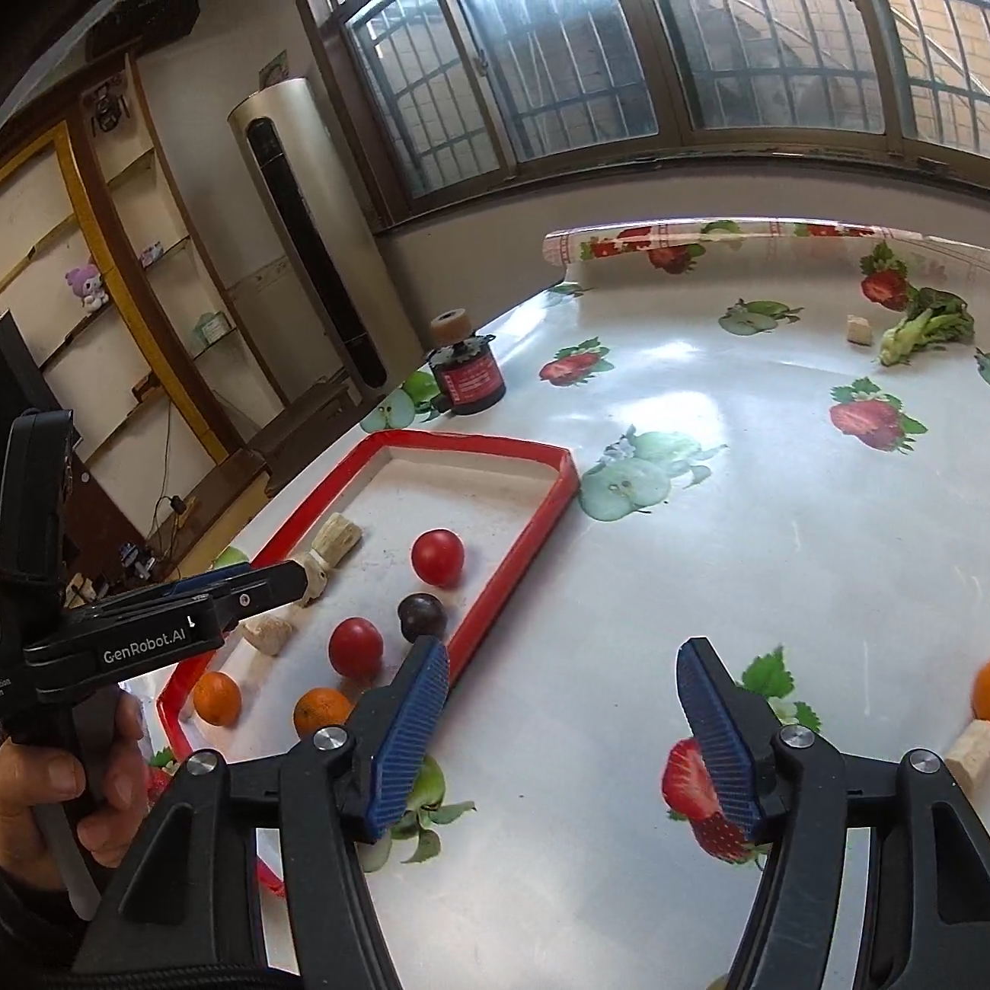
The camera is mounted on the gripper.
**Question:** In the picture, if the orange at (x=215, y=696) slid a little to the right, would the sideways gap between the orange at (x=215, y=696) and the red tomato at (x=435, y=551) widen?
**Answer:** no

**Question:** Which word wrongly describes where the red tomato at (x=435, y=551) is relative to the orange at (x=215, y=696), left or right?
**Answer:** left

